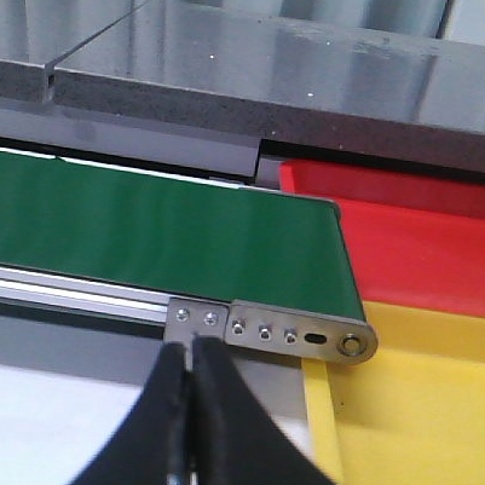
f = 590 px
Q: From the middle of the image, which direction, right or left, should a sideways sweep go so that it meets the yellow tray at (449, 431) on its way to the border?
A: Right.
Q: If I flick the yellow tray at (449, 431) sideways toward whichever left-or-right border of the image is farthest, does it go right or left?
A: Left.
